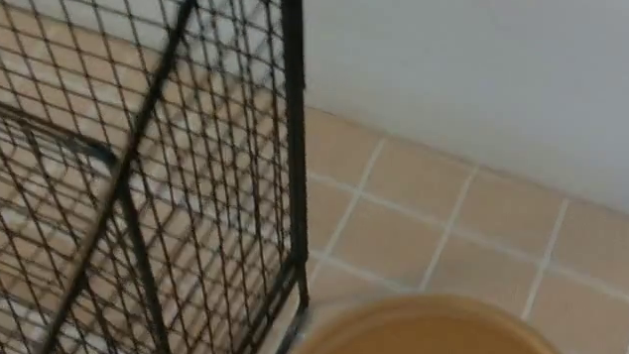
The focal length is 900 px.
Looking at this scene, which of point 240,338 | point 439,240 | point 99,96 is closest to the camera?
point 240,338

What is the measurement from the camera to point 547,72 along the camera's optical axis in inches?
14.98

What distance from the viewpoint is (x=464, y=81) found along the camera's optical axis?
1.334 feet

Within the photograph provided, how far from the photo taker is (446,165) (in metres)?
0.462

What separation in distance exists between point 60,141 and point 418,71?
18.5 centimetres

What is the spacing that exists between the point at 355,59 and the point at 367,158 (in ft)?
0.199

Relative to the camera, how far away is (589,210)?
17.42 inches

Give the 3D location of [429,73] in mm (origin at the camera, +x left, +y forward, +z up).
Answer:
(-53, 413, 48)

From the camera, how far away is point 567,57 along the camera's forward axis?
0.369m

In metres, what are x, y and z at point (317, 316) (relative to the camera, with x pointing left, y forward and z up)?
(-0.002, 0.408, -0.064)

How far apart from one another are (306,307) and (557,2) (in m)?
0.174

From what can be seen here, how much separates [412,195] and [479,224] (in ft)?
0.122

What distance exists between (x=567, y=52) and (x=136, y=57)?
0.817 feet

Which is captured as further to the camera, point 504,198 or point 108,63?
point 108,63

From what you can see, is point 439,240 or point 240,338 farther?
point 439,240

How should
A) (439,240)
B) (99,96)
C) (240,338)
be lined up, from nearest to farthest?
(240,338) < (439,240) < (99,96)

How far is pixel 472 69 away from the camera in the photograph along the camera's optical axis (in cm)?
39.8

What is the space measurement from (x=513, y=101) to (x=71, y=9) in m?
0.264

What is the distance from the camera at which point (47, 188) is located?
45.4 centimetres

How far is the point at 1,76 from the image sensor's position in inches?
19.88

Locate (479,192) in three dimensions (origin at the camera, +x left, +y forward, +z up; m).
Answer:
(-0.084, 0.451, -0.008)

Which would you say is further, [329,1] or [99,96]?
[99,96]

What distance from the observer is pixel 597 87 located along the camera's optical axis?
0.373 metres
